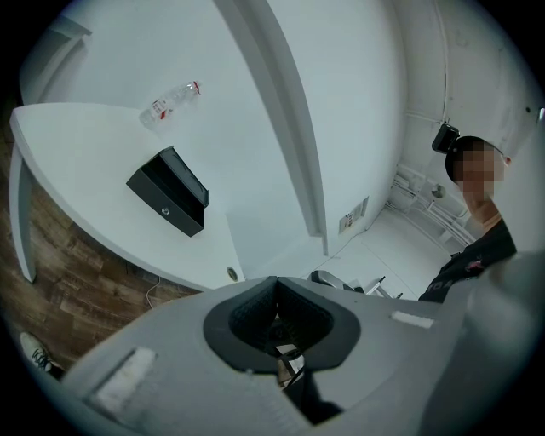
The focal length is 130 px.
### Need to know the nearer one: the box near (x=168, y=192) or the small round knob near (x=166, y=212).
The small round knob, I think.

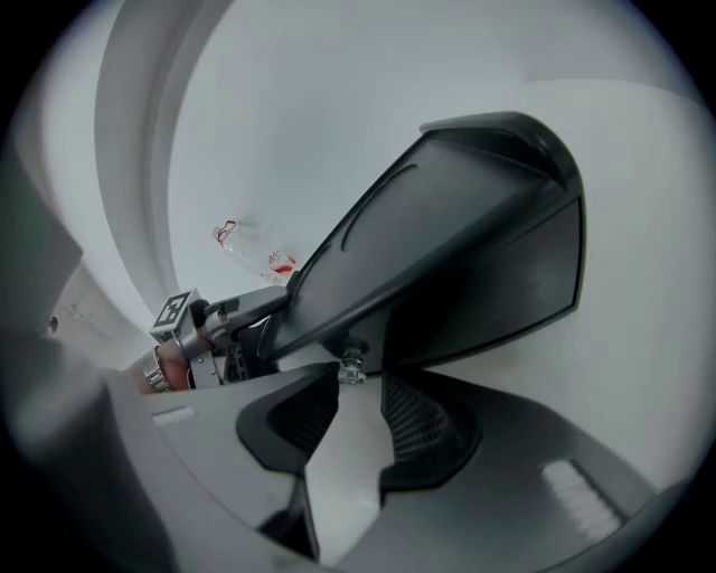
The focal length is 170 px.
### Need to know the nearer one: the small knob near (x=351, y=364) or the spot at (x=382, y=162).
The small knob near (x=351, y=364), I think.

